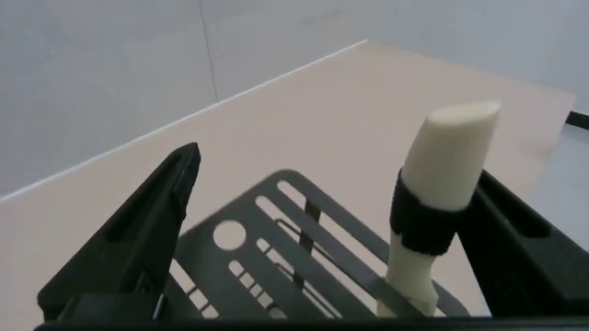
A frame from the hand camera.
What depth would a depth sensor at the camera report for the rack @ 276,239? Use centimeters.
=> 15.5 cm.
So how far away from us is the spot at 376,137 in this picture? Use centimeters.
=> 56.9 cm.
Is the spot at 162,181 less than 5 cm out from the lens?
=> Nope.
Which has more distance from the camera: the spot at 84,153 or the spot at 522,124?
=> The spot at 522,124.
